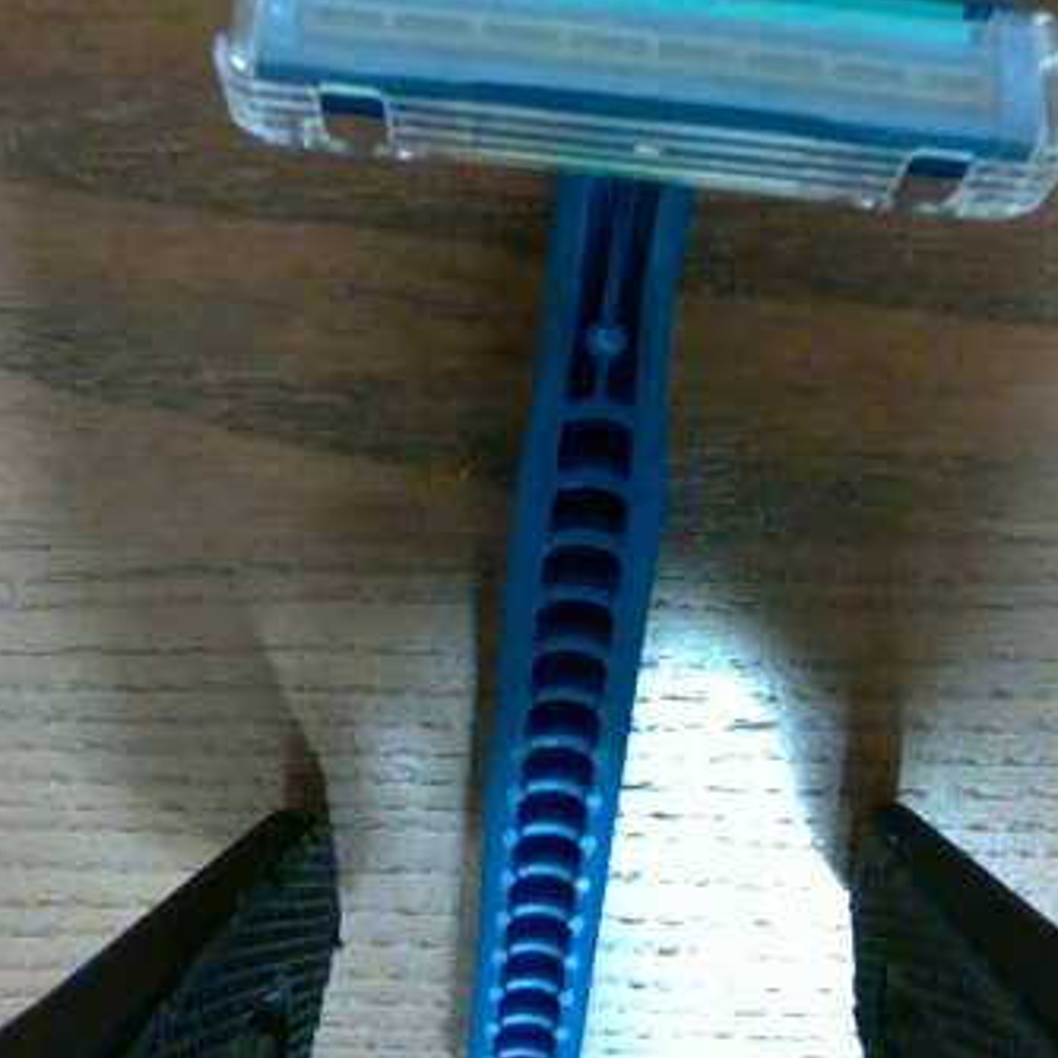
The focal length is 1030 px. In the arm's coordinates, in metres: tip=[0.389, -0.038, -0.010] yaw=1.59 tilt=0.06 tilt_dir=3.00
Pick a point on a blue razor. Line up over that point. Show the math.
Blue razor: at (654, 80)
Where the gripper would land: (554, 860)
Error right in the picture: about 0.005 m
Error up in the picture: about 0.067 m
Picture right, in the arm's axes = (cos(yaw), sin(yaw)) = (cos(1.59), sin(1.59)) = (-0.019, 1.000)
Picture up, in the arm's axes = (-sin(yaw), cos(yaw)) = (-1.000, -0.019)
Move = error right * picture right + error up * picture up = 0.005 * (-0.019, 1.000) + 0.067 * (-1.000, -0.019) = (-0.067, 0.004) m
New position = tip + move = (0.389, -0.038) + (-0.067, 0.004) = (0.322, -0.034) m
Distance to move = sqrt((-0.067)^2 + 0.004^2) = 0.067 m
Lined up to begin with (within 0.02 m)? 0.067 >= 0.02, so no
